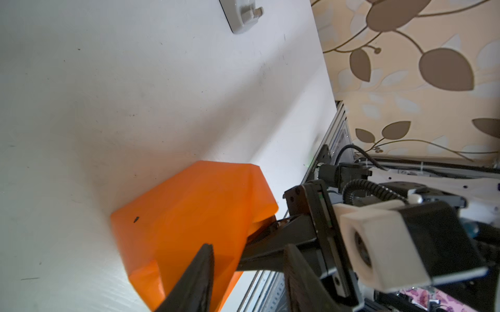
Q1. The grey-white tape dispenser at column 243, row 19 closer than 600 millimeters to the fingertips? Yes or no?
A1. Yes.

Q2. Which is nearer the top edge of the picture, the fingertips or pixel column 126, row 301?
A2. The fingertips.

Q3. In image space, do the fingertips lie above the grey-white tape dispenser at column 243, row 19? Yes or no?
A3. No.

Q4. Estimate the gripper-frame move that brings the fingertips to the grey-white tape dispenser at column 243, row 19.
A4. Left by 5 millimeters, then up by 148 millimeters, then forward by 286 millimeters.

